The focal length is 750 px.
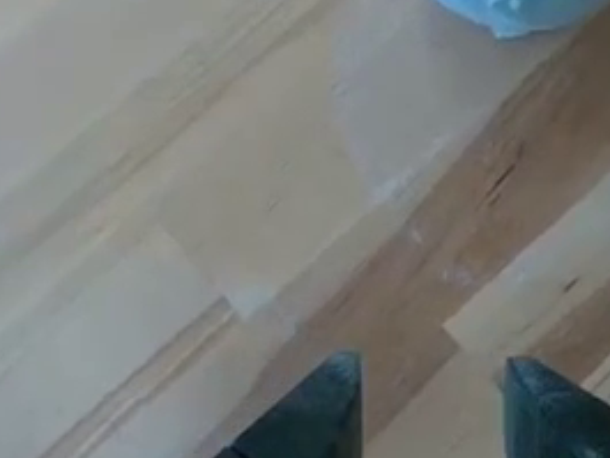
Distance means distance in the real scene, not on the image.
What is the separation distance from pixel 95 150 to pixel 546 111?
0.156 m

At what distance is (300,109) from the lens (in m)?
0.262

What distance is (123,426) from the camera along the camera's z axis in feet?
0.810

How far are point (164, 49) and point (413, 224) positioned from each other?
108 mm

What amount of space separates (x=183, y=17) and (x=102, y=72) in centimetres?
3.4

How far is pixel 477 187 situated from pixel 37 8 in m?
0.169

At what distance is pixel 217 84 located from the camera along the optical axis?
267 mm

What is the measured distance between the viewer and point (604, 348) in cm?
23.4

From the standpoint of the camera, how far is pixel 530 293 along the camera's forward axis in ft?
0.788

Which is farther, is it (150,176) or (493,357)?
(150,176)

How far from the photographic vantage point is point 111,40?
0.275 m

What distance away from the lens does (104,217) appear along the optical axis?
26.2cm

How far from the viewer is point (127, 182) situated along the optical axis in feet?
0.864

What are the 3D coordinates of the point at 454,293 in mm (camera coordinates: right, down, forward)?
(50, 21, 243)

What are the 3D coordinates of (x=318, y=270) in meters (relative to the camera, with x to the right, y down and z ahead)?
(0.005, 0.014, 0.250)

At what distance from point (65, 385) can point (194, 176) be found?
0.268 feet

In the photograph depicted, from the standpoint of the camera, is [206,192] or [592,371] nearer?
[592,371]

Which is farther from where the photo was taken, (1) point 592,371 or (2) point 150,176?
(2) point 150,176

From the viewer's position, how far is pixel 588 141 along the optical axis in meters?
0.248

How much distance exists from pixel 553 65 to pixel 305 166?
93 mm

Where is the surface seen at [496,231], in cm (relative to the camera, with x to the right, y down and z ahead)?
(6.4, 0.1, 24.6)
